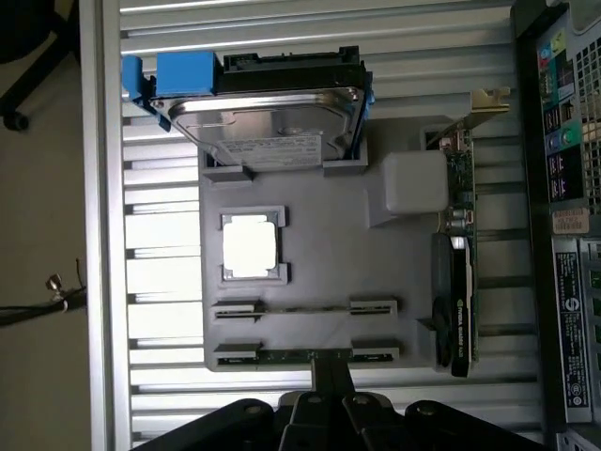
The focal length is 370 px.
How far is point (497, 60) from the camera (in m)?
0.314
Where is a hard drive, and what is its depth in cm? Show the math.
Location: (272, 113)
Endpoints: (153, 114), (367, 107)
Size in the image = √((367 - 153)² + (114 - 107)²) = 214 px
True size ≈ 10.8 cm
Depth = focal length × true size / size in the image = 370 × 10.8 / 214 = 18.7 cm
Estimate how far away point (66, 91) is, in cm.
123.4
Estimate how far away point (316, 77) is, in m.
0.165
